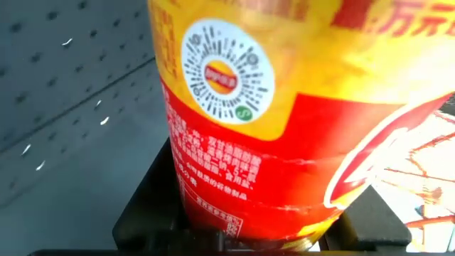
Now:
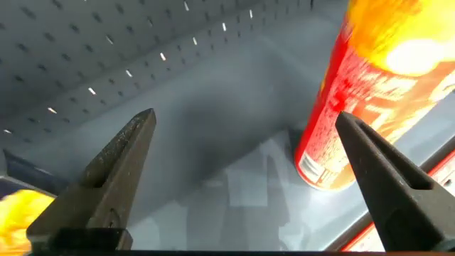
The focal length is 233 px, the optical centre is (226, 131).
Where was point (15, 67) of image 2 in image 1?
out of view
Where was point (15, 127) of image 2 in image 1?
out of view
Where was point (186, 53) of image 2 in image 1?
[11, 176]
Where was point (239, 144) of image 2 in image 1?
out of view
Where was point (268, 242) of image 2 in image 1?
out of view
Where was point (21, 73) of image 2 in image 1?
out of view
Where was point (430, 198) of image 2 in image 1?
on the gripper
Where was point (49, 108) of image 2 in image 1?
out of view
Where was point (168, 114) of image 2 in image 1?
out of view
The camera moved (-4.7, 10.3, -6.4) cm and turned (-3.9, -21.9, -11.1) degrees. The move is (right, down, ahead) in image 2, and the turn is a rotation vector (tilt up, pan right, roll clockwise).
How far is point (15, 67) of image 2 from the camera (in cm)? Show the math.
In image 1: out of view, so can't triangulate
Depth by eye: about 22.6 cm
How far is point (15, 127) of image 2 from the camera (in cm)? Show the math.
In image 1: out of view, so can't triangulate
Depth by eye: about 26.0 cm
